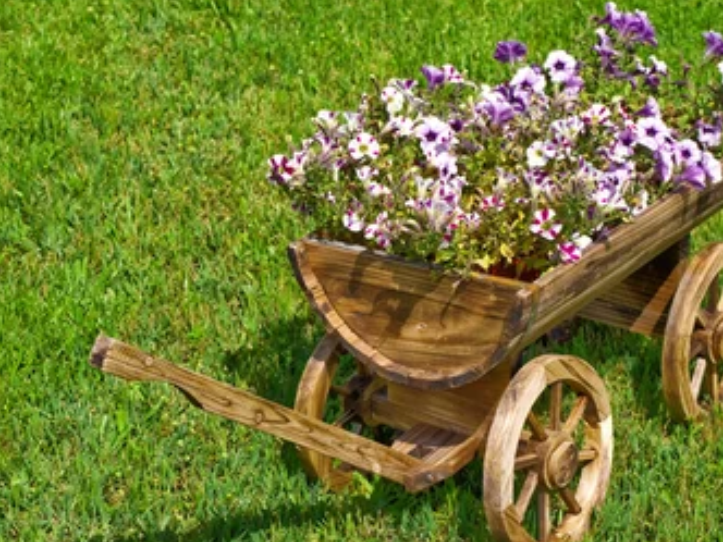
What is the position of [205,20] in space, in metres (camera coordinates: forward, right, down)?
(8.41, -0.90, -1.44)

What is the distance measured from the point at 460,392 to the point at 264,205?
2173 mm

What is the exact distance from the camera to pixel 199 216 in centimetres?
641

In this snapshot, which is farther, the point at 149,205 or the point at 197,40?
the point at 197,40

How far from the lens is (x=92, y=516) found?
455 centimetres

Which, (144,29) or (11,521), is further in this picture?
(144,29)

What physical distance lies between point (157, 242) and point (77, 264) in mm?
410

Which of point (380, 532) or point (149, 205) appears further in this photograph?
point (149, 205)

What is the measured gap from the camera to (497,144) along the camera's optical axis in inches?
180

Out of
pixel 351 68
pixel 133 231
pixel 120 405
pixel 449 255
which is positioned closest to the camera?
pixel 449 255

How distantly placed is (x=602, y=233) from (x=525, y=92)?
574 mm

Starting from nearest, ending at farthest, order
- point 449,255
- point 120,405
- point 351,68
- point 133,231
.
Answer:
point 449,255
point 120,405
point 133,231
point 351,68

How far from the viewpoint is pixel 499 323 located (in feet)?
13.2

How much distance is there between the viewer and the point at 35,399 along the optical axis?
5.11m

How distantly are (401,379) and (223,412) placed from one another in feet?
1.91

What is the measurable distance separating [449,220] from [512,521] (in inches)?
34.1

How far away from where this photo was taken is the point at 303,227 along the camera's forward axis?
629 cm

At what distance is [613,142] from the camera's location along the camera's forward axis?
4517 mm

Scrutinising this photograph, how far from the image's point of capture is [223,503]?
458 centimetres

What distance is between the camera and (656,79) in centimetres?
506

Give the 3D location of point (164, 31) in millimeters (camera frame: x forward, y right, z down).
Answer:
(8252, -1118, -1358)

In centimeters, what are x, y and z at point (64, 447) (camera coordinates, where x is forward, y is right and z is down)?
(484, -100, 59)

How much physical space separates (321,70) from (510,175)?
3519 mm
